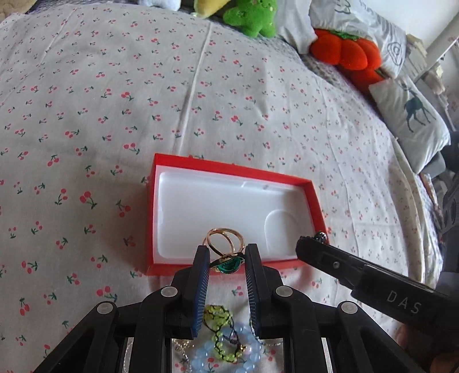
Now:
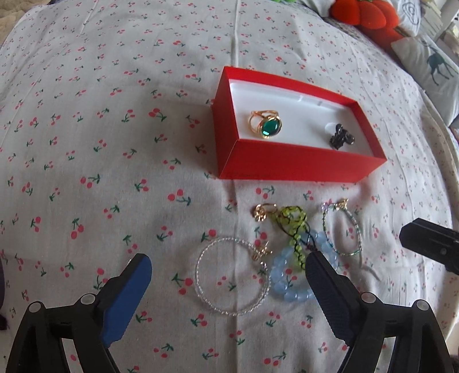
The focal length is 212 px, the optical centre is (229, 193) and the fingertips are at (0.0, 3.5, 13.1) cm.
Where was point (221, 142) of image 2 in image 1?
[147, 242]
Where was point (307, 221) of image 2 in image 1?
[233, 316]
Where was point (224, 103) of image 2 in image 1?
[149, 201]
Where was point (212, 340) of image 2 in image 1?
out of view
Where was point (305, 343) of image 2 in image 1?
out of view
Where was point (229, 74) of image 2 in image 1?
[160, 161]
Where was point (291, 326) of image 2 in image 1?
out of view
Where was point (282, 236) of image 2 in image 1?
[205, 330]
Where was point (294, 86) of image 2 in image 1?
[237, 171]
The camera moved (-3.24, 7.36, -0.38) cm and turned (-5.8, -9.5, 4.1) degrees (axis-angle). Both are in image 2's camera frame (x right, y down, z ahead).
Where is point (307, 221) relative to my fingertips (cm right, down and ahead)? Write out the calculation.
Match in image 1: (233, 316)
Lens distortion: too large to triangulate
Depth ~ 19.5 cm
Right of the camera ~ 7.6 cm
Down from the camera ~ 2.7 cm
Offset = (right, down, depth) - fingertips = (7.6, 2.7, 19.5) - (0.0, 3.5, 13.1) = (7.6, -0.8, 6.4) cm
If I closed now, would that point be between the fingertips? no
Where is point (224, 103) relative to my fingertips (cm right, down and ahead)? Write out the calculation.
Match in image 1: (149, 201)
Lens distortion: too large to triangulate
Depth ~ 17.2 cm
Right of the camera ~ -0.5 cm
Down from the camera ~ -7.8 cm
Offset = (right, down, depth) - fingertips = (-0.5, -7.8, 17.2) - (0.0, 3.5, 13.1) = (-0.5, -11.3, 4.1) cm
If I closed now, would that point be between the fingertips? no
